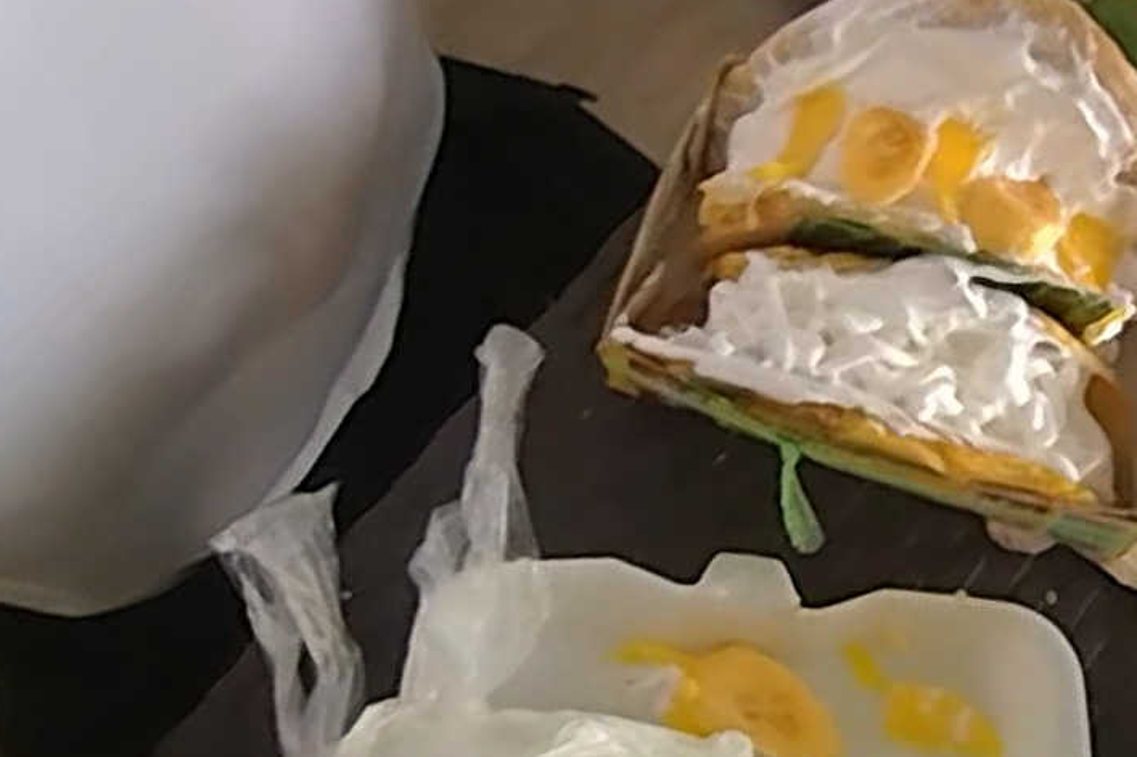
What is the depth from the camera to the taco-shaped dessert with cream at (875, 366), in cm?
34.6
